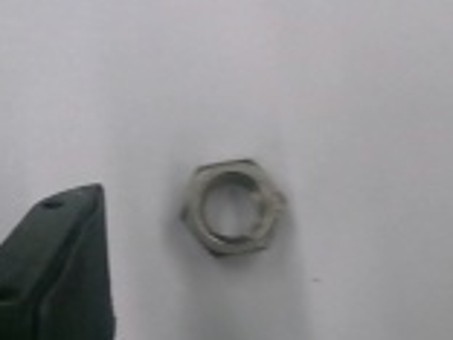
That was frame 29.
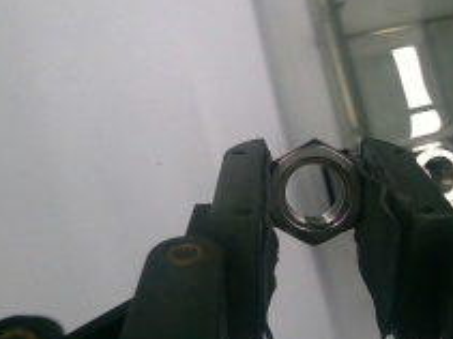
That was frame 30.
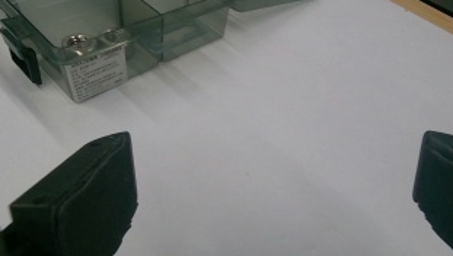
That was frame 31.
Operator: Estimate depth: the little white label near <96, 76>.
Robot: 187 millimeters
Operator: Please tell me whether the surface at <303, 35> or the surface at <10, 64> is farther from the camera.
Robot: The surface at <303, 35>
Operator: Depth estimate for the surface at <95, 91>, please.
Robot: 194 millimeters
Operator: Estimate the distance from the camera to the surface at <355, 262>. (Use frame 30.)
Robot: 176 millimeters
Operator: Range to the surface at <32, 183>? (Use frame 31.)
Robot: 157 millimeters
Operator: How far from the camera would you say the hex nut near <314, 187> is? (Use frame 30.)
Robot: 177 millimeters
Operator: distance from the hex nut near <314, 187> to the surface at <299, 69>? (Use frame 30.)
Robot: 46 millimeters
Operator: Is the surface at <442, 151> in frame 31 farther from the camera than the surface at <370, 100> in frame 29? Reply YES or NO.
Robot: NO
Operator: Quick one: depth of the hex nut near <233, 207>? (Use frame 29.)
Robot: 148 millimeters
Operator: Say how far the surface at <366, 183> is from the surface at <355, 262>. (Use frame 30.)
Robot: 98 millimeters
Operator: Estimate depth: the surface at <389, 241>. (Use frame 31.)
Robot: 165 millimeters
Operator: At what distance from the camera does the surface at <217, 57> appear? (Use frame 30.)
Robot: 181 millimeters
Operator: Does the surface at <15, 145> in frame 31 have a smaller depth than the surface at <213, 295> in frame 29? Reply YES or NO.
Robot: NO
